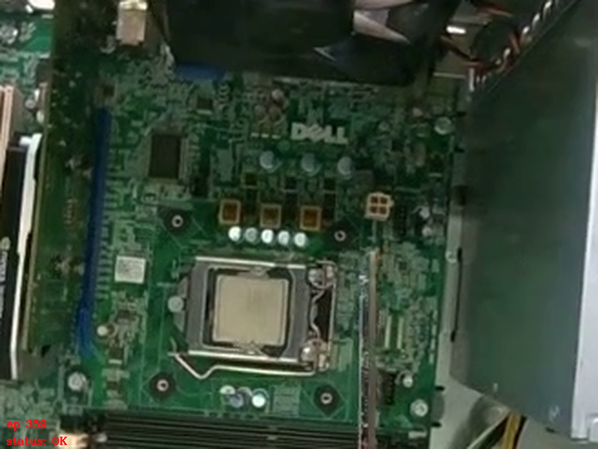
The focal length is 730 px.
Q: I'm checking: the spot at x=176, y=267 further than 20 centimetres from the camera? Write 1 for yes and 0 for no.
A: 1
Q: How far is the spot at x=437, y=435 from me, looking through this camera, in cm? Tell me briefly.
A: Somewhere near 33.5 centimetres.
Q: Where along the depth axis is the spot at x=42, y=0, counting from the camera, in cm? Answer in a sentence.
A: It's about 33.0 centimetres away.
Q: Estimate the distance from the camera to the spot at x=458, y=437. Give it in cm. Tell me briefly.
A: About 33.5 centimetres from the camera.
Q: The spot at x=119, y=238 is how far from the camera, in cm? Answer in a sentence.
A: Its depth is about 33.3 centimetres.
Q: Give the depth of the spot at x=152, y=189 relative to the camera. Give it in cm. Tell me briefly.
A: Approximately 33.6 centimetres.
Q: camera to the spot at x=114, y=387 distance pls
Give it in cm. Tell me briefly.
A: 32.5 centimetres or so.
